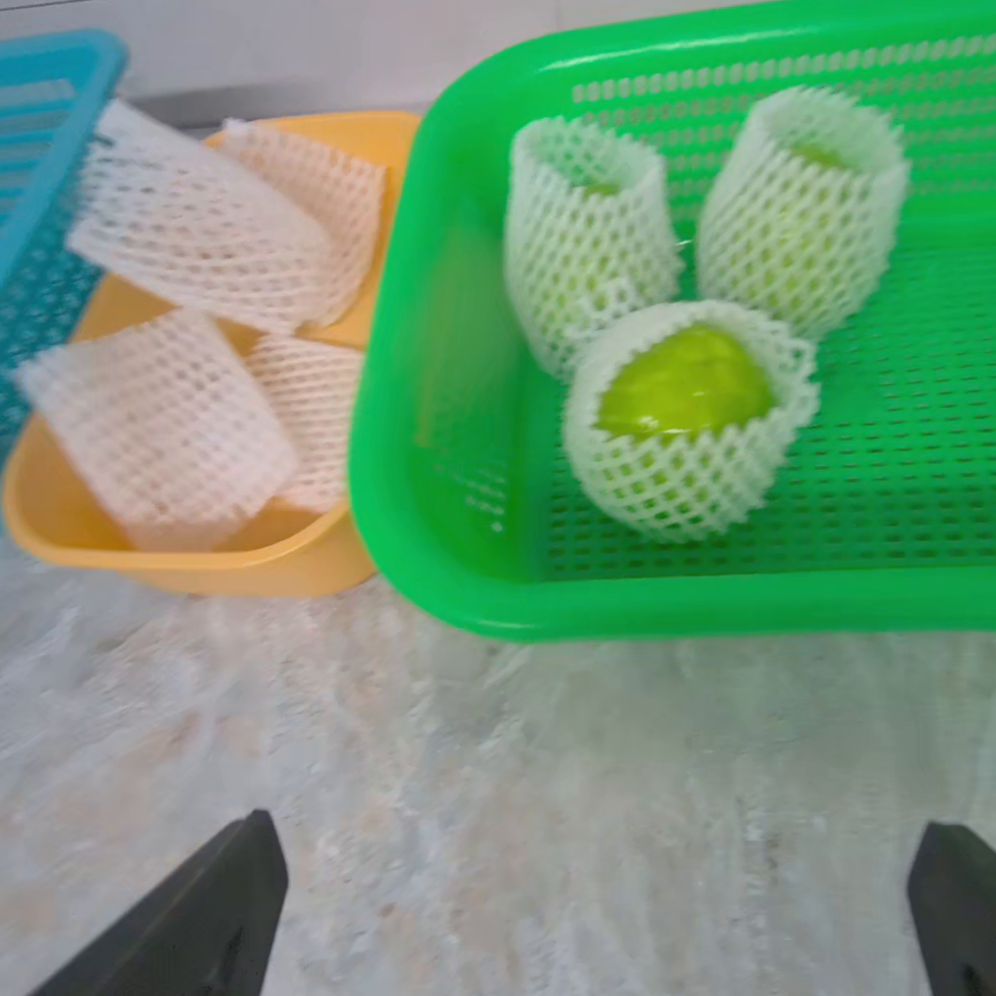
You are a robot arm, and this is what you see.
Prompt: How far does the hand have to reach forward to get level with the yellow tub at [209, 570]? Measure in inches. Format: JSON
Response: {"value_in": 5.3}

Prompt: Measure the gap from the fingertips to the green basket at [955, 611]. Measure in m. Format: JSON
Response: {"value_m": 0.116}

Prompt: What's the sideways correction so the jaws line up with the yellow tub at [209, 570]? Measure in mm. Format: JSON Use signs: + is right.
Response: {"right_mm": -139}

